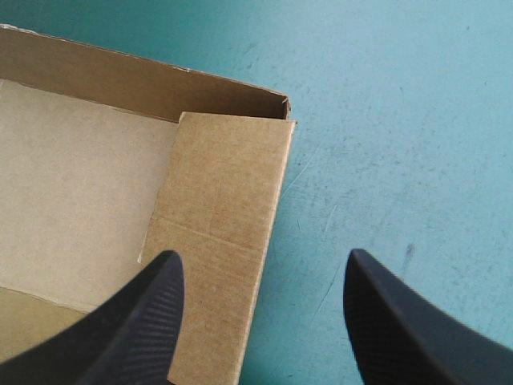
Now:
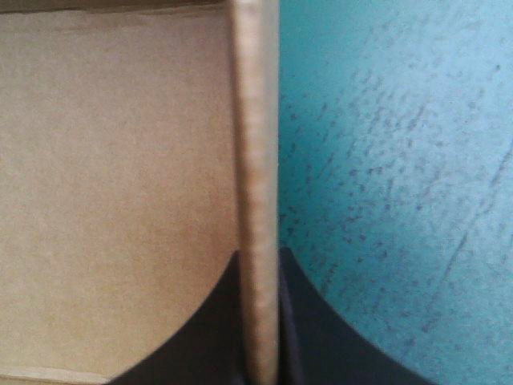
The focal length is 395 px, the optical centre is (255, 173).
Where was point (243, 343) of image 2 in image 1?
on the gripper
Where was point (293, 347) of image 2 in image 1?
on the gripper
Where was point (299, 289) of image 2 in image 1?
on the gripper
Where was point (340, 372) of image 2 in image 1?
on the gripper
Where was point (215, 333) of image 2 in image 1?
on the gripper
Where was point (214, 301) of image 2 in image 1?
on the gripper
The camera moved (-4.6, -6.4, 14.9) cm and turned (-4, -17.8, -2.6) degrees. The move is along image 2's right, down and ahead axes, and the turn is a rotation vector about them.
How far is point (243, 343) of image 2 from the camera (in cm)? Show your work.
Match in image 1: it moves with the camera, so can't triangulate
Estimated depth: about 7.3 cm
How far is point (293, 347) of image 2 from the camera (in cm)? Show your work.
Match in image 1: it moves with the camera, so can't triangulate
Estimated depth: about 7.2 cm
